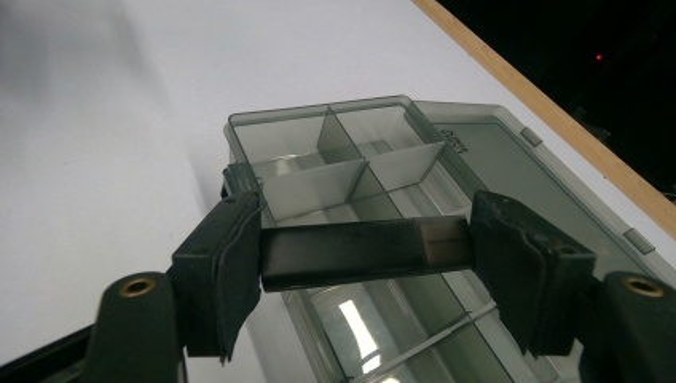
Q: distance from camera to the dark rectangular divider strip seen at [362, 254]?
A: approximately 84 mm
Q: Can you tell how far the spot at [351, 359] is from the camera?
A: approximately 167 mm
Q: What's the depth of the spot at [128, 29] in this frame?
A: approximately 285 mm
